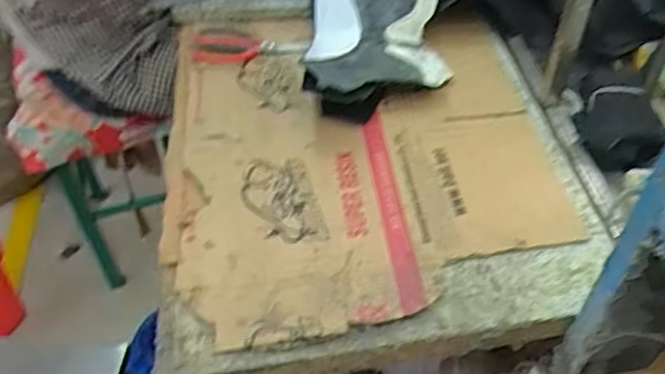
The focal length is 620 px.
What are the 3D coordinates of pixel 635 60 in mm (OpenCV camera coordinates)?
(484, -203, 948)

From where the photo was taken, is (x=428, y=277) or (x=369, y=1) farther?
(x=369, y=1)

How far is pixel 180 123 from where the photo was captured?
0.87 meters

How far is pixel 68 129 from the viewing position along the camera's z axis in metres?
1.24

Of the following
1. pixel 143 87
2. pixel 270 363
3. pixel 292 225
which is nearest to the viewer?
pixel 270 363

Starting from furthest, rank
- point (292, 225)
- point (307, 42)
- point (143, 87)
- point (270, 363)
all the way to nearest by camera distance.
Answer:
point (143, 87) → point (307, 42) → point (292, 225) → point (270, 363)

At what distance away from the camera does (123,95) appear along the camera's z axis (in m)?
1.16

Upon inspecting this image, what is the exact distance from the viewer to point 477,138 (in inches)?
33.15

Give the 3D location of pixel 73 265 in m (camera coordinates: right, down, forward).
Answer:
(-0.609, 0.189, 1.591)

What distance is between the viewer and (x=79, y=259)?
1594mm

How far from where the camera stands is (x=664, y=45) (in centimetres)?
87.5

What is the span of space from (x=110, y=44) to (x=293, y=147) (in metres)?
0.48

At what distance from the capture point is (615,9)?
96.3 cm

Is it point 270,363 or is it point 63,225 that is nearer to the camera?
point 270,363

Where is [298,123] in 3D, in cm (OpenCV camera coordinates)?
(-4.4, -8.7, 87.1)

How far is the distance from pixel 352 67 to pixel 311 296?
359mm

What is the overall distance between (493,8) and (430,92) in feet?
0.68

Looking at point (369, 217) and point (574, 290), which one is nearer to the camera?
point (574, 290)

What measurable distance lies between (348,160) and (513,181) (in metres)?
0.21

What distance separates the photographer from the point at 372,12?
964 millimetres

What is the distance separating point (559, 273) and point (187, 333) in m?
0.41

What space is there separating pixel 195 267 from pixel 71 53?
1.930 feet

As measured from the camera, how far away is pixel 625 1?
955mm
